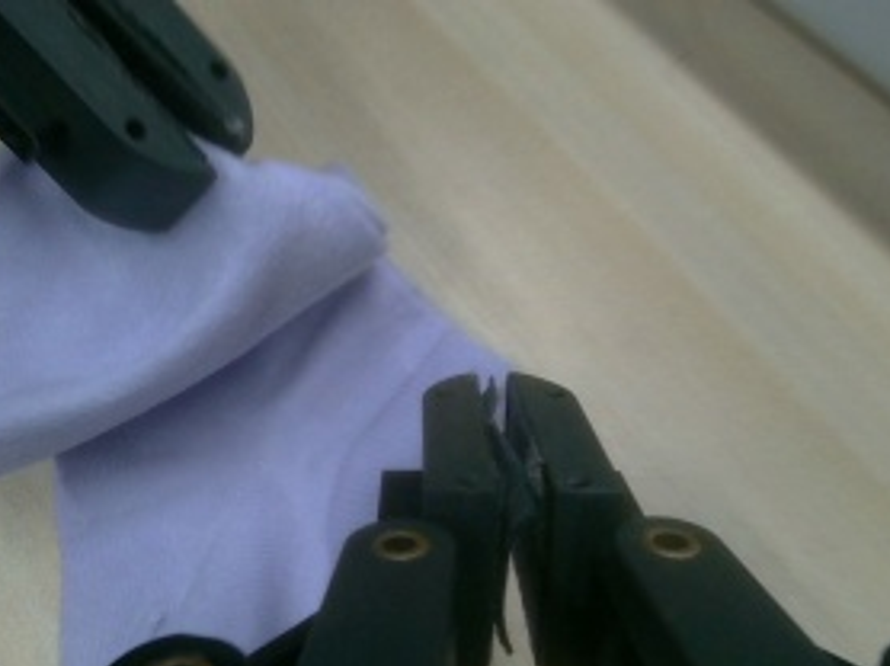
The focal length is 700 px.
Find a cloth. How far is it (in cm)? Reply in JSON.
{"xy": [206, 360], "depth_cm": 12.4}
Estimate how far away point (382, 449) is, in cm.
12.1
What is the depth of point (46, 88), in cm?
9.1
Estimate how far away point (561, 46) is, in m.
0.186
